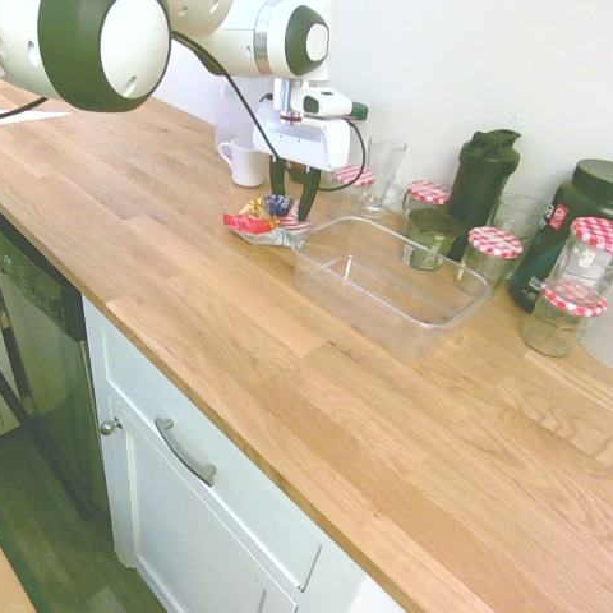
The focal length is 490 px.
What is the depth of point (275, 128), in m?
0.829
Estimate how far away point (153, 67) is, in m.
0.350
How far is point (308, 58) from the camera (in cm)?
65.3
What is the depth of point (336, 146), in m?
0.739
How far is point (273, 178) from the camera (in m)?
0.871
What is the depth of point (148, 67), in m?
0.345
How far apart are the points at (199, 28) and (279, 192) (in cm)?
41.7
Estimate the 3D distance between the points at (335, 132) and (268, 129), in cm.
15.0
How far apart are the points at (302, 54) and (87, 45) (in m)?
0.411
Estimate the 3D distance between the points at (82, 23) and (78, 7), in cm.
0.9
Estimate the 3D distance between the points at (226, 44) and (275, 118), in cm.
17.2
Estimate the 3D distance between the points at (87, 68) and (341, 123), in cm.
49.9
